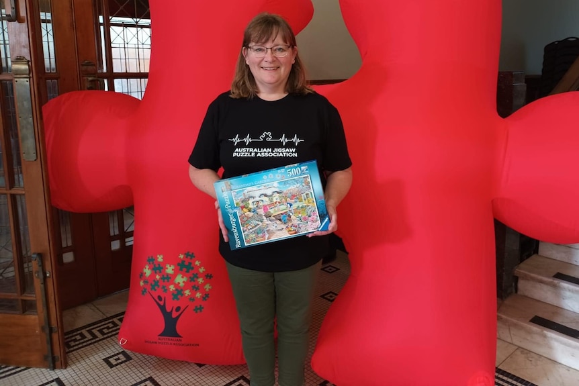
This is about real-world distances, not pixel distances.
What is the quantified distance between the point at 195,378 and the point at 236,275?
59 cm

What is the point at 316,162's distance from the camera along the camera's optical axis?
3.71ft

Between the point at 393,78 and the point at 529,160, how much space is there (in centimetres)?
41

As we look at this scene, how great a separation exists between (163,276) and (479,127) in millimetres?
1029

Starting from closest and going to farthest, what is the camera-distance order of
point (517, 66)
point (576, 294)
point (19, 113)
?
point (19, 113) → point (576, 294) → point (517, 66)

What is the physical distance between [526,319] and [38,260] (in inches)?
67.4

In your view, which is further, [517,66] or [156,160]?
[517,66]

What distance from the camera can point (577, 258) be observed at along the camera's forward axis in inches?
79.8

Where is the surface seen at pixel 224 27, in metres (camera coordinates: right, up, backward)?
(-0.19, 0.49, -1.50)

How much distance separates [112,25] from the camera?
6.97ft

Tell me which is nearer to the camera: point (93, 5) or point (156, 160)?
point (156, 160)

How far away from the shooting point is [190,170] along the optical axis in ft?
4.19

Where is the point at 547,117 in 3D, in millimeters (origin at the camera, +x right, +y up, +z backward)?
(659, 194, -1283)

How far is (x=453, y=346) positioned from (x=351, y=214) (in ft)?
1.46

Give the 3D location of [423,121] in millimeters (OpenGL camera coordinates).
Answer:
(355, 189, -1333)

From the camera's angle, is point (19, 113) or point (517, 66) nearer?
point (19, 113)

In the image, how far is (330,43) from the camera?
9.29ft

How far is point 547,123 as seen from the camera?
1.28 meters

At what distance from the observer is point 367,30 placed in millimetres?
1437

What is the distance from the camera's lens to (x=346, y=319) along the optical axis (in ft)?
4.80

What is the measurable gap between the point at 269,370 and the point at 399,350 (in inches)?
14.1

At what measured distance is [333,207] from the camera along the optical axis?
1.19 m

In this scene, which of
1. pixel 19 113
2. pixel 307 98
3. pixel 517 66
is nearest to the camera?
pixel 307 98
